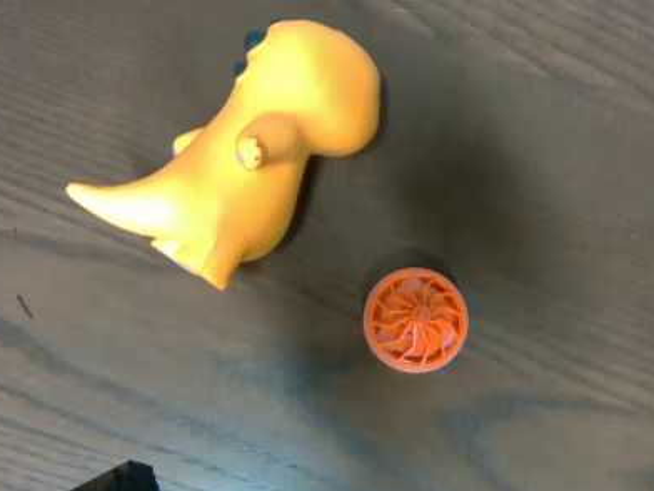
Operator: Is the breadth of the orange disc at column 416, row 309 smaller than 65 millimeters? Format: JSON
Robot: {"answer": true}
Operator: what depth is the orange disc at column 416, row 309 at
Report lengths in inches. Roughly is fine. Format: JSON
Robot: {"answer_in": 10}
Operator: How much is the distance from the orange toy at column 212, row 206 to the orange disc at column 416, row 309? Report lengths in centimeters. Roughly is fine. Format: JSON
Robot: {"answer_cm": 10}
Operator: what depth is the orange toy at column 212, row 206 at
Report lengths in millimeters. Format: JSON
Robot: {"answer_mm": 226}
